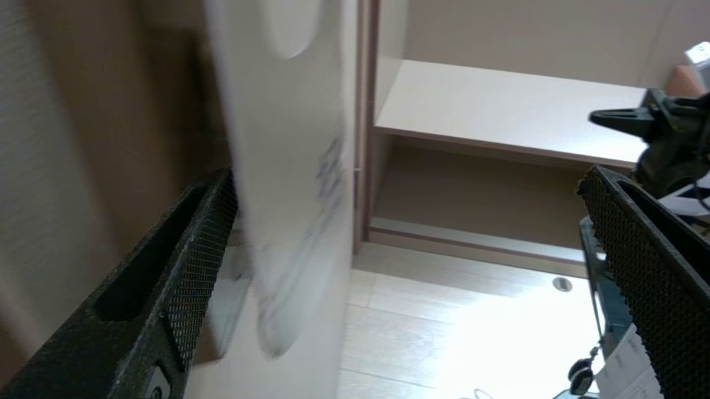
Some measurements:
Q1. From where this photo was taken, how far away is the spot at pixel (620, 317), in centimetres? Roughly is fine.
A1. Roughly 56 centimetres.

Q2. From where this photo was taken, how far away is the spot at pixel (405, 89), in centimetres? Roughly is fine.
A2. Roughly 139 centimetres.

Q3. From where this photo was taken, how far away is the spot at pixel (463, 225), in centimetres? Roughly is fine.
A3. Roughly 140 centimetres.

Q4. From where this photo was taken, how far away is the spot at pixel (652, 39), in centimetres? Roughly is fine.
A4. Roughly 126 centimetres.

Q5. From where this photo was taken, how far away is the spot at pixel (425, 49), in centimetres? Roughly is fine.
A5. Roughly 153 centimetres.

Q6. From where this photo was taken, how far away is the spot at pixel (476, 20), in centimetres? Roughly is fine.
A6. Roughly 141 centimetres.

